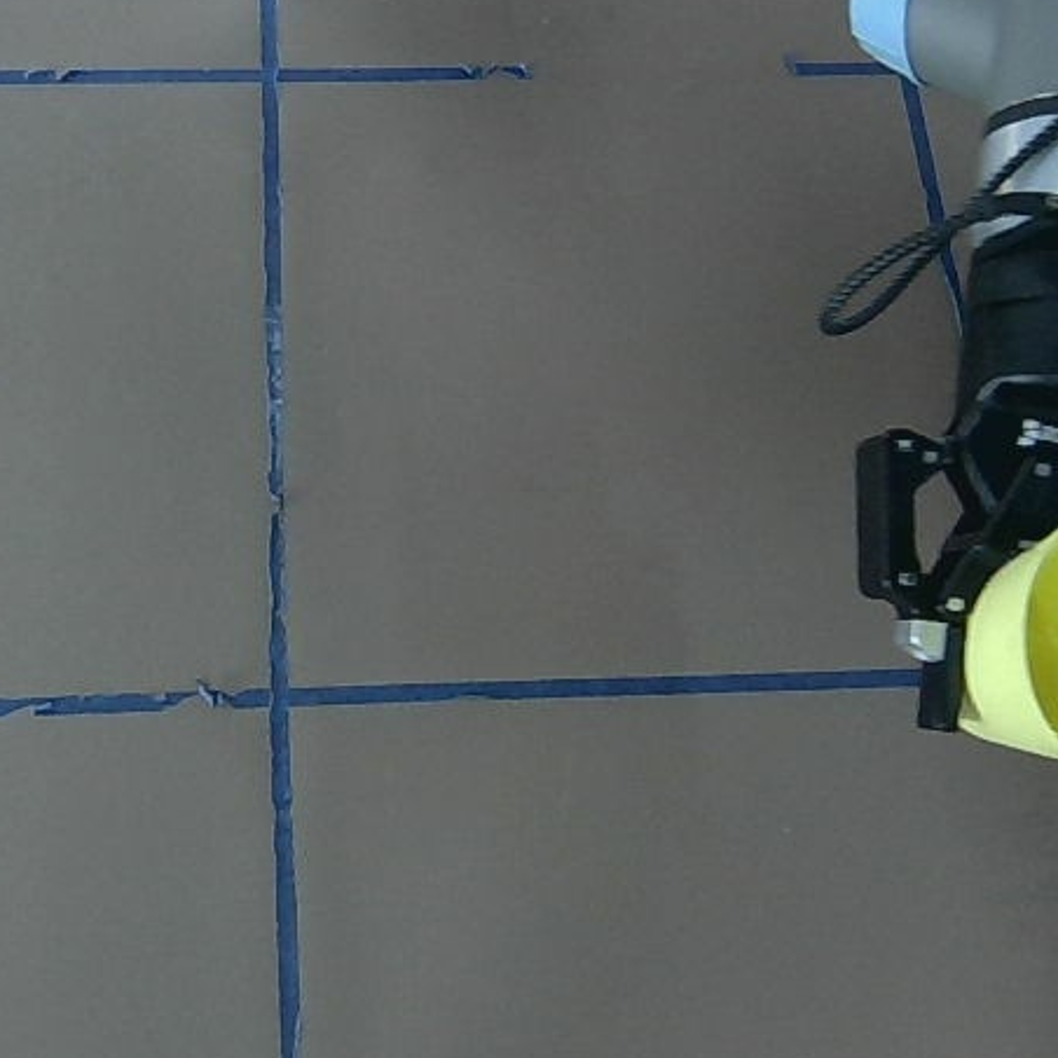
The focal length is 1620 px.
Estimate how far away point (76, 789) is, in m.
0.81
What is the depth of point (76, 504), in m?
0.88
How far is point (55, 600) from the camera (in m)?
0.85
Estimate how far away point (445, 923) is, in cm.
78.9
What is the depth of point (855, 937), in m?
0.80
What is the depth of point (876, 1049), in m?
0.78
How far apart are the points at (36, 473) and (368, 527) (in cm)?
18.4
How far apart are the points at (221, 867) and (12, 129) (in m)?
0.46
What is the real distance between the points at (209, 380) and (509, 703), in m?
0.25
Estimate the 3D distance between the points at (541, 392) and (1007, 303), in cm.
36.7
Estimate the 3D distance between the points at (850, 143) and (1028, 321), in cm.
46.4
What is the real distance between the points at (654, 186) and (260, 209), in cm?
23.6
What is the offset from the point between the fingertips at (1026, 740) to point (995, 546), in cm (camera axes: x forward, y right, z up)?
-1.1, -1.5, 7.0
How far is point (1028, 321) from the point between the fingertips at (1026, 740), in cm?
14.9
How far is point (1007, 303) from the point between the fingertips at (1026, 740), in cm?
15.7
